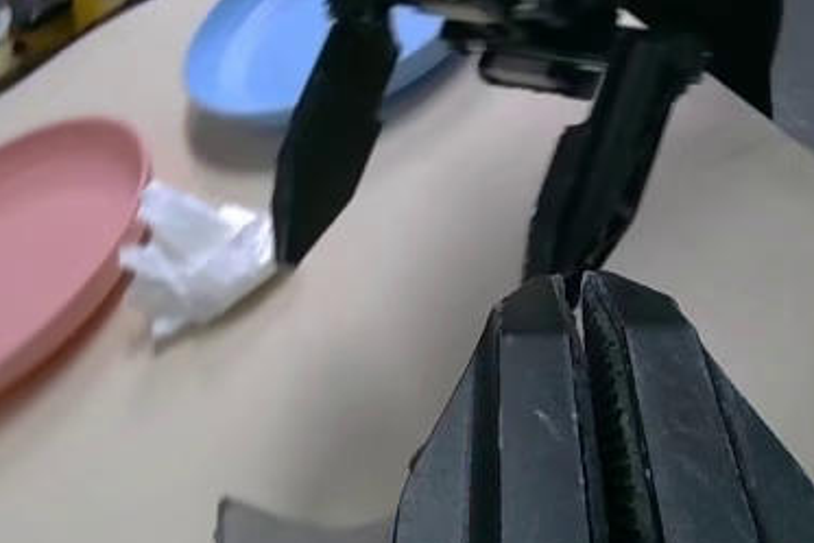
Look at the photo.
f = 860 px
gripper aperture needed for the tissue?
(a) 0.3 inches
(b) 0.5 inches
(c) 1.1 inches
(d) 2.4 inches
d
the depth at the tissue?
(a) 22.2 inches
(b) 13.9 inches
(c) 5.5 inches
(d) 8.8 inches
b
